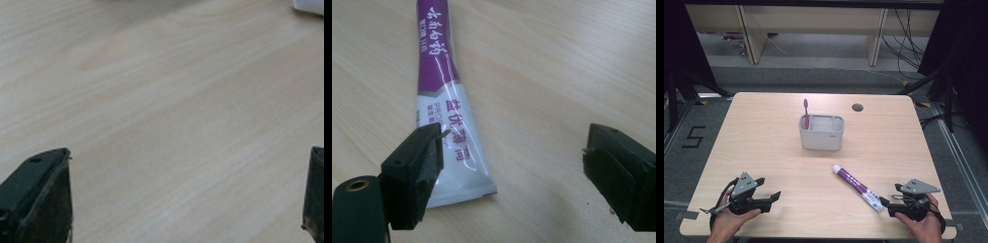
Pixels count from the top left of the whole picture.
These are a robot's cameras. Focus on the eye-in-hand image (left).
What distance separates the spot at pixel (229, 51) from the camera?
9.4 in.
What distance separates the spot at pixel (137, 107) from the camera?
7.8 in.
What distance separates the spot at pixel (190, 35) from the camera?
9.7 in.
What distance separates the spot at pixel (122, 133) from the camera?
7.2 in.
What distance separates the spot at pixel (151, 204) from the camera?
6.2 in.
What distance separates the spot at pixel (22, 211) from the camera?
2.7 in.
